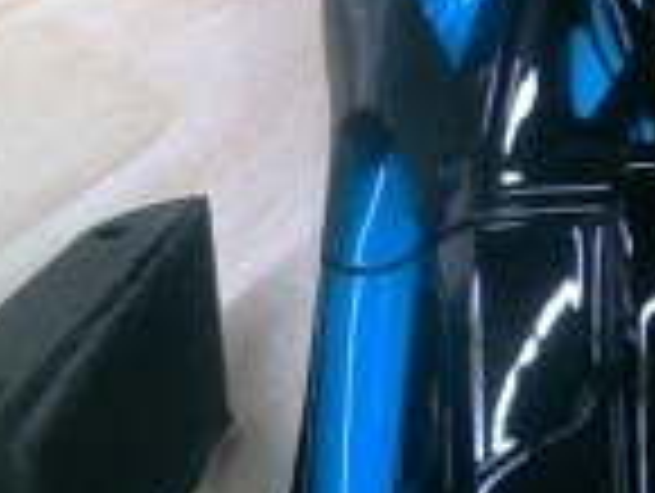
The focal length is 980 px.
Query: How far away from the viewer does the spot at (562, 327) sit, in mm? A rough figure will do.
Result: ~72 mm
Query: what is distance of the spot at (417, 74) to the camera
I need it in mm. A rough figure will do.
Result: ~80 mm
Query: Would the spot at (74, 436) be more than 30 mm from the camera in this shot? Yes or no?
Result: yes
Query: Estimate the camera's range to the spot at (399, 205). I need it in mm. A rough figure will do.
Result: ~78 mm
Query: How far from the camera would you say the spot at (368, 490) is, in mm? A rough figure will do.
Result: ~72 mm
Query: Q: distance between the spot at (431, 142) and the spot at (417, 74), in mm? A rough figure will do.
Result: ~6 mm
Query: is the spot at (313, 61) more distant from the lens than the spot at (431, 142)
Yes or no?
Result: yes
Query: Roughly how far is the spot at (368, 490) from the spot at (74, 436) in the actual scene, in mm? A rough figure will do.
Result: ~20 mm
